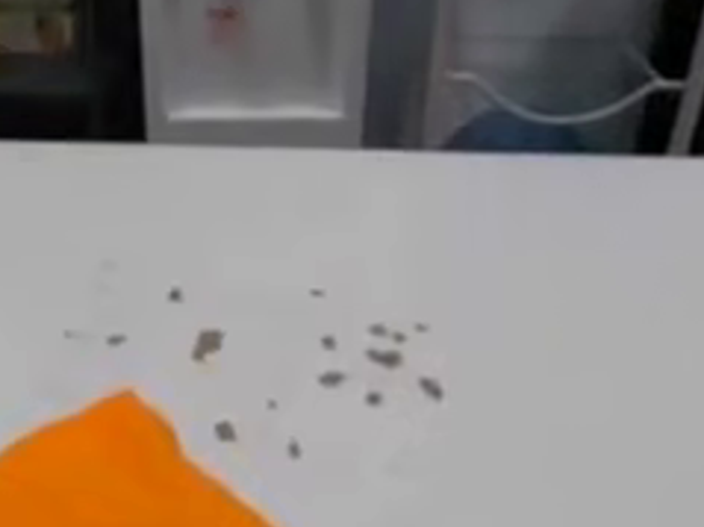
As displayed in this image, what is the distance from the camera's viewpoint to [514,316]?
33.7cm

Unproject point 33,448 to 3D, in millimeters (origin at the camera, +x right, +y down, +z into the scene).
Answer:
(-87, 51, 256)

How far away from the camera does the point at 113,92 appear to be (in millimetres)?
1468

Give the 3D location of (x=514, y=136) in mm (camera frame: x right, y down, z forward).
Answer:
(226, -180, 1501)

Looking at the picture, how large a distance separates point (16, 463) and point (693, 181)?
11.81 inches

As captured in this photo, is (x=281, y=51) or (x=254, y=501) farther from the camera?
(x=281, y=51)

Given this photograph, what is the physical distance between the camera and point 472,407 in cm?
29.4

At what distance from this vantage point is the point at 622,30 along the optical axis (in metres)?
1.685

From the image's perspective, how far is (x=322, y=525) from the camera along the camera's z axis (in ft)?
0.816

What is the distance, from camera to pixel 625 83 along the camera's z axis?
1.692 meters

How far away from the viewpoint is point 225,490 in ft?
0.825

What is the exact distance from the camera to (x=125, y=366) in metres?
0.301

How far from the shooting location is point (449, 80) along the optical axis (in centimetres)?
147.9

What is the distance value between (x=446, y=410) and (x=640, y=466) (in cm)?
5.4

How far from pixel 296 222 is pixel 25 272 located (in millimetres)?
107

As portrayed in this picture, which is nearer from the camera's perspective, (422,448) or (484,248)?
(422,448)

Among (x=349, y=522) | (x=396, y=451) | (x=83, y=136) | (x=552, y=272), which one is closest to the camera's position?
(x=349, y=522)

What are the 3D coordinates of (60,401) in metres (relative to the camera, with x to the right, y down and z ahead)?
(-0.088, 0.041, 0.283)

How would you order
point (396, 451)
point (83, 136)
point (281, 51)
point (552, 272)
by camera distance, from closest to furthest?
point (396, 451) < point (552, 272) < point (281, 51) < point (83, 136)

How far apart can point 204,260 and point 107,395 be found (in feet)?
0.275

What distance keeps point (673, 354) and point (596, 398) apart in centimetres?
3.7

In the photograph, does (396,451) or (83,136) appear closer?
(396,451)

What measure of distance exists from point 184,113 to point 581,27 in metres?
0.700
